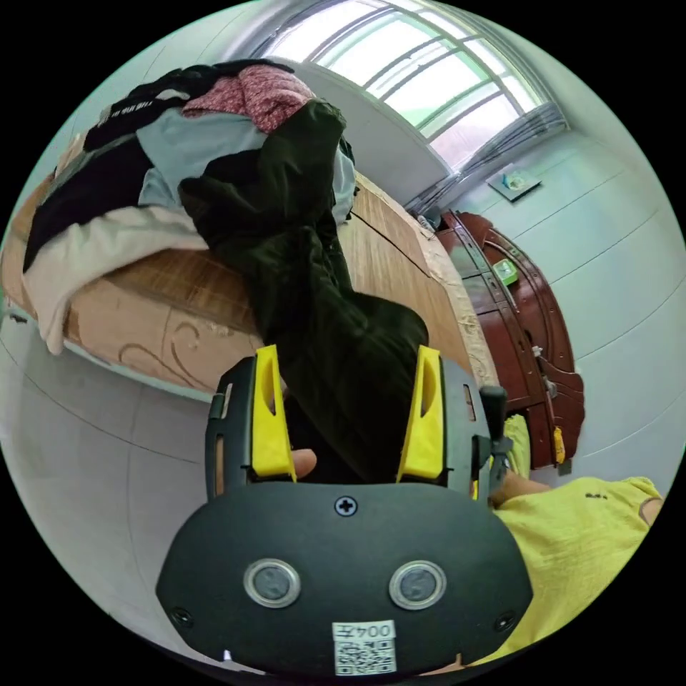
| the spot at pixel (421, 237) observed depth | 1.251 m |
| the spot at pixel (179, 296) depth from viewpoint | 0.207 m |
| viewer distance to the spot at pixel (411, 456) | 0.063 m |
| camera depth of the spot at pixel (415, 229) | 1.267 m |
| the spot at pixel (464, 350) distance from viewpoint | 0.832 m |
| viewer distance to the spot at pixel (467, 309) | 1.020 m |
| estimated 3D distance, the spot at pixel (415, 229) to the spot at pixel (464, 350) | 0.987 m |
| the spot at pixel (246, 311) camera range | 0.261 m |
